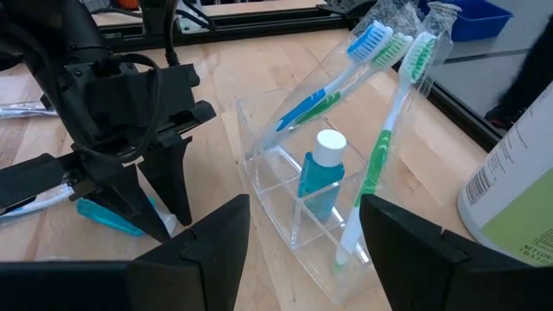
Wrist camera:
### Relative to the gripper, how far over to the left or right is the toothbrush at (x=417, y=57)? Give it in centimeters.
7.3 centimeters right.

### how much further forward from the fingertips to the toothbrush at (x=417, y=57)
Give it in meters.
About 0.081 meters.

